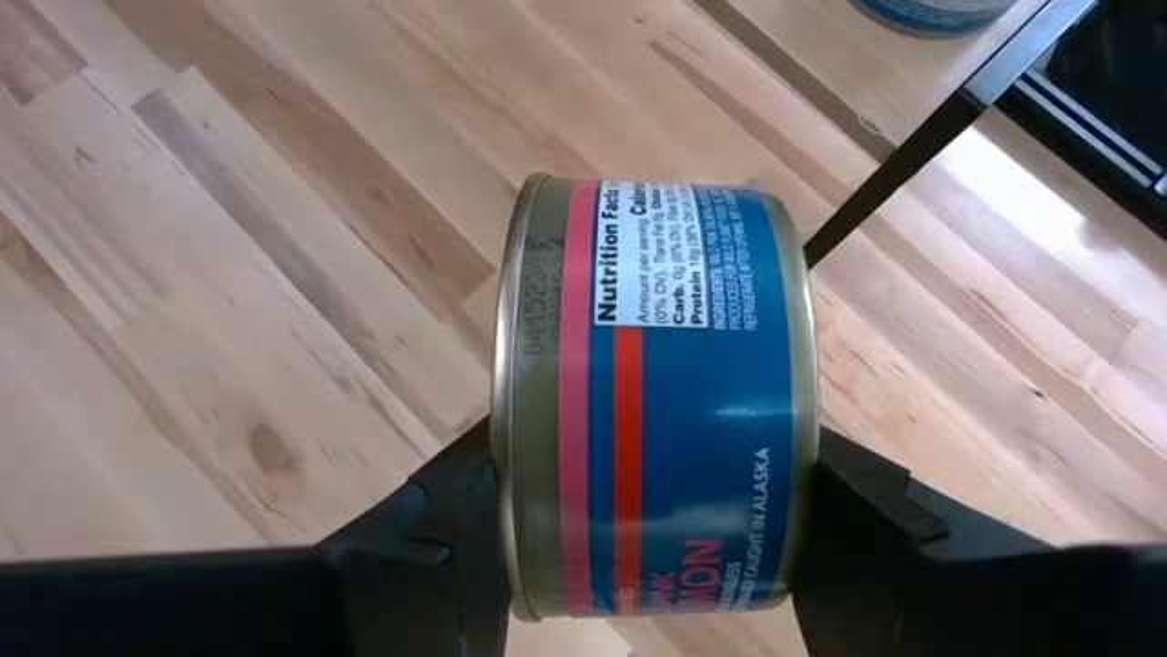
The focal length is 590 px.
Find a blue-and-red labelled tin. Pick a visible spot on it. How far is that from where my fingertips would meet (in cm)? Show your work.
Where the fingertips would meet: pixel (652, 429), depth ≈ 10.9 cm
Blue-and-red labelled tin: pixel (653, 413), depth ≈ 8.0 cm
Forward = object depth - fingertip depth = 8.0 - 10.9 = -2.9 cm
Right of the fingertips ≈ -0.3 cm
Down from the fingertips ≈ -0.7 cm
Straight-line distance = √(forward² + right² + down²) = √((-2.9)² + (-0.3)² + (-0.7)²) = 3.0 cm
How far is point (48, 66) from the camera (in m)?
0.354
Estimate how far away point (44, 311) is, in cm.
31.6
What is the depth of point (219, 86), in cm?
35.9
